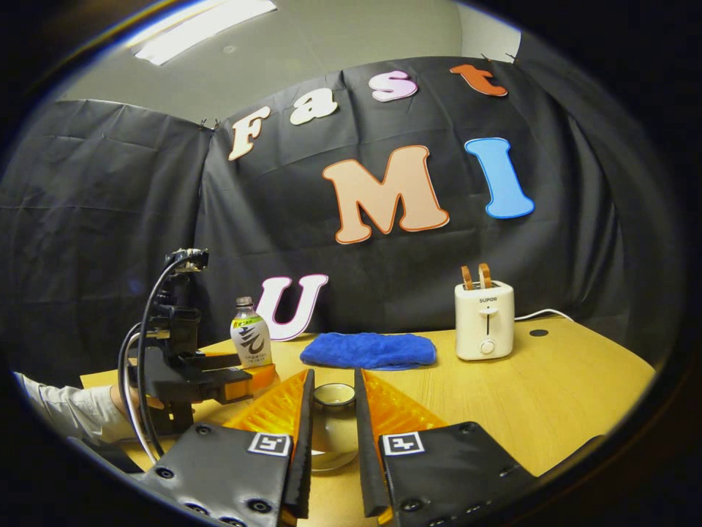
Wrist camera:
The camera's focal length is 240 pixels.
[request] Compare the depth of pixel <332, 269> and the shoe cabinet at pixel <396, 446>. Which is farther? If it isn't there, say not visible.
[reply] not visible
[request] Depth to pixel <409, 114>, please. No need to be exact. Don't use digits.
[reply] twenty-eight inches
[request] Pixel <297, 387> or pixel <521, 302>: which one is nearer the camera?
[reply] pixel <297, 387>
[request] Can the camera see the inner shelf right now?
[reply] no
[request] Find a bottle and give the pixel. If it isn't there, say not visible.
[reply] <251, 342>
